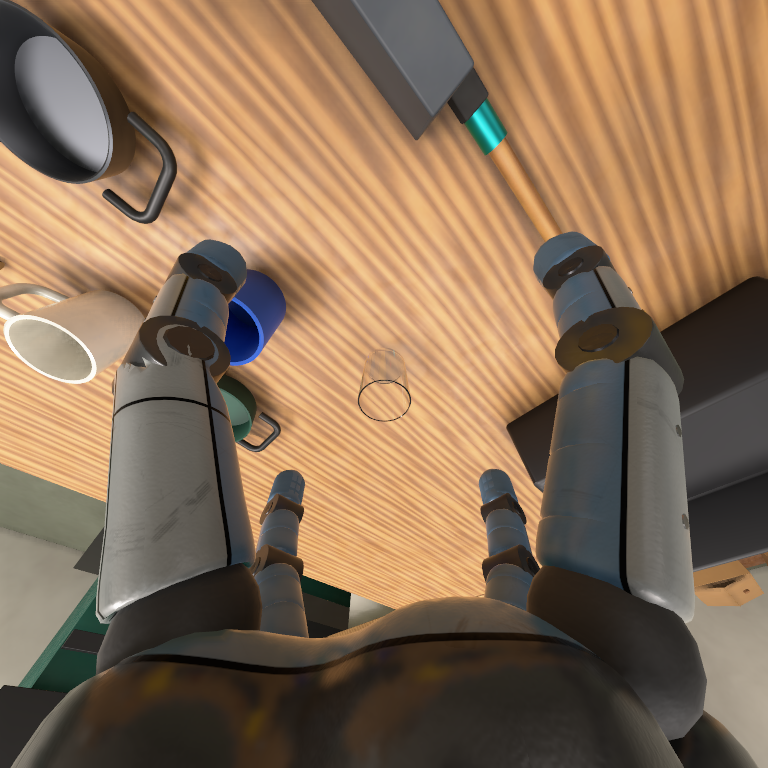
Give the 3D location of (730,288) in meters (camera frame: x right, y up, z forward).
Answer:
(0.394, 0.109, 0.324)

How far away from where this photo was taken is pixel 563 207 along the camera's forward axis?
0.280m

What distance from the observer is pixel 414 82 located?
155mm

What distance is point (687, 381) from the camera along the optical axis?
0.301 meters

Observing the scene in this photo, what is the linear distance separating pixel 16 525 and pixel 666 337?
376.3 cm

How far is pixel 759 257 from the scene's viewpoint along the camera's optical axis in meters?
0.305

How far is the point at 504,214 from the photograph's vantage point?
28.4 cm

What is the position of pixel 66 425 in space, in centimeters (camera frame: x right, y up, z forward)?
(-50.5, -6.6, 45.3)

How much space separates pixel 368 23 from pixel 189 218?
0.781 feet

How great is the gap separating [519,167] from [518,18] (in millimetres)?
93

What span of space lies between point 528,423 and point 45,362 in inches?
22.91

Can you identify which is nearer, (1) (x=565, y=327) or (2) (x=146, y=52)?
(1) (x=565, y=327)

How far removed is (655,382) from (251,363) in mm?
406

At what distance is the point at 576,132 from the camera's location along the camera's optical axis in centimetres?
24.9

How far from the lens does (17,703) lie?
0.872 m

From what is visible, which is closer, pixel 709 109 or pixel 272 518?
pixel 272 518

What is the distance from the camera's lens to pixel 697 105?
9.38 inches

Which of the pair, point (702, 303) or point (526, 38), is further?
point (702, 303)

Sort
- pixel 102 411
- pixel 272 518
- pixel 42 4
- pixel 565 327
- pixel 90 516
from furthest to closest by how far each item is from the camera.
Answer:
1. pixel 90 516
2. pixel 102 411
3. pixel 42 4
4. pixel 272 518
5. pixel 565 327

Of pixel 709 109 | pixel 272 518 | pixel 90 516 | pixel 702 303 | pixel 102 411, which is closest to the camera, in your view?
pixel 272 518

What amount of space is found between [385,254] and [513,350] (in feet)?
0.666

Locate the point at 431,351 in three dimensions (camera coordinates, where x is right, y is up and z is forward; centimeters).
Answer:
(6.2, 4.3, 37.3)

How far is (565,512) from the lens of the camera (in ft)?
0.146
